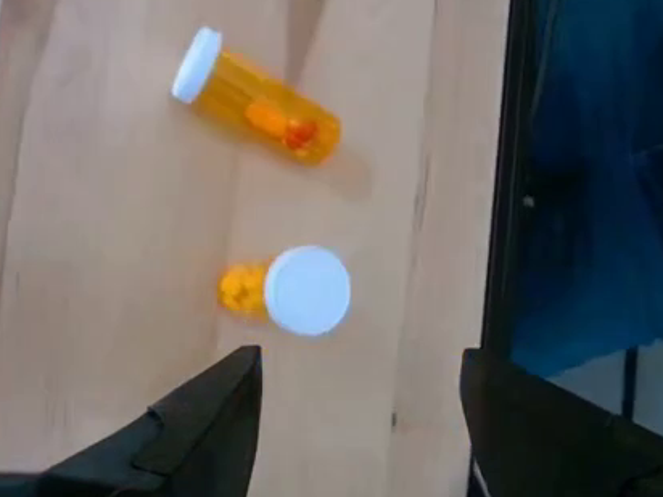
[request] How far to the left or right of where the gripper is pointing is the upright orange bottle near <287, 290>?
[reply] left by 0.021 meters
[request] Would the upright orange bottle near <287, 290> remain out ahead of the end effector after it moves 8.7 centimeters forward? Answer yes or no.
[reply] no
